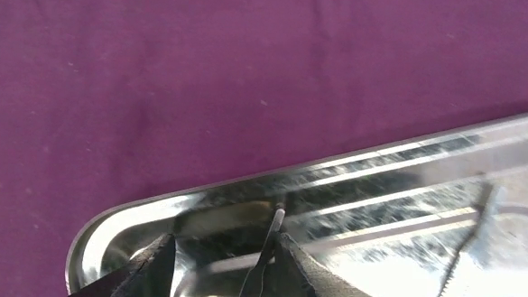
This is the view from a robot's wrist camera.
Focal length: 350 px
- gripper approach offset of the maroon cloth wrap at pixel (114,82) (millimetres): 51
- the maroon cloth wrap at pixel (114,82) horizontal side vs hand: left
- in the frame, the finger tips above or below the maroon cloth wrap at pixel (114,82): below
